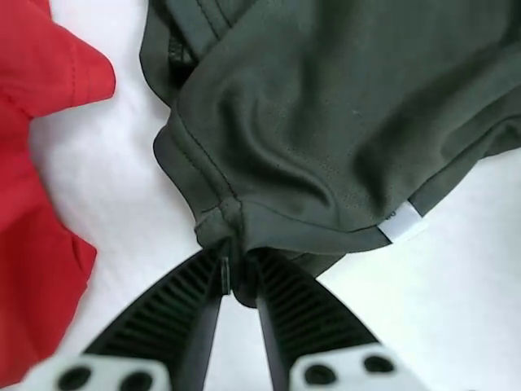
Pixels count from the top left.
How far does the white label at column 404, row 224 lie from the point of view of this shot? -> 16.4 centimetres
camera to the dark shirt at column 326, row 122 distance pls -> 15.4 centimetres
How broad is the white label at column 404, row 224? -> 1.7 centimetres
